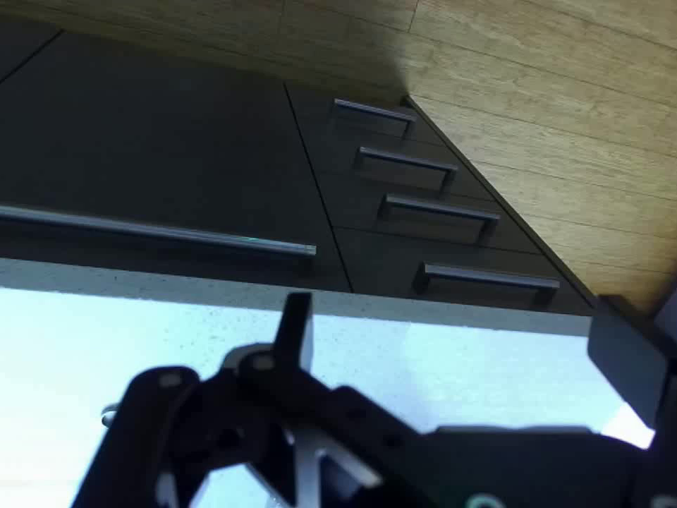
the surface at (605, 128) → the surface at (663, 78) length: 18 centimetres
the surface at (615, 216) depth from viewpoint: 156 centimetres
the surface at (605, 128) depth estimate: 138 centimetres
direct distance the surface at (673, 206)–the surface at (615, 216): 19 centimetres
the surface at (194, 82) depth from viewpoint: 93 centimetres
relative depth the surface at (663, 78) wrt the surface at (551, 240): -25 centimetres
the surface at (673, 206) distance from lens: 157 centimetres
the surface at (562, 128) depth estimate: 136 centimetres
